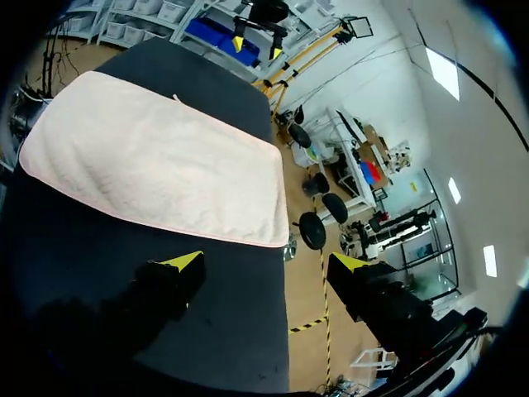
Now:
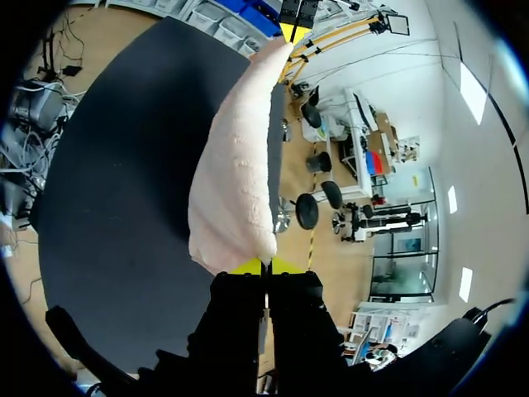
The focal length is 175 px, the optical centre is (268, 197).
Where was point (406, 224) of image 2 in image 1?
[415, 227]
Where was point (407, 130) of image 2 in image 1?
[394, 137]
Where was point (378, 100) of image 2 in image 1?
[362, 114]
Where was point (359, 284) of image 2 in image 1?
hidden
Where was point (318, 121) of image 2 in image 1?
[307, 140]
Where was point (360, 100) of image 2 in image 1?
[344, 115]
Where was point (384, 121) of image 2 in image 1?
[372, 133]
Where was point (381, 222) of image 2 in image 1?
[390, 233]
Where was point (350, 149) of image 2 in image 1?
[343, 169]
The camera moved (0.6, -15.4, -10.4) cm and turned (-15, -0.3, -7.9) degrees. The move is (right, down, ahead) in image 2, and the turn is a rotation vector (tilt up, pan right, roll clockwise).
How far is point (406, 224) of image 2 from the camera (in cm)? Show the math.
Match in image 1: (415, 227)
Lens distortion: too large to triangulate
Depth: about 184.3 cm
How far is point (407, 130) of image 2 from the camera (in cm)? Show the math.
Match in image 1: (394, 137)
Lens distortion: too large to triangulate
Depth: about 211.8 cm
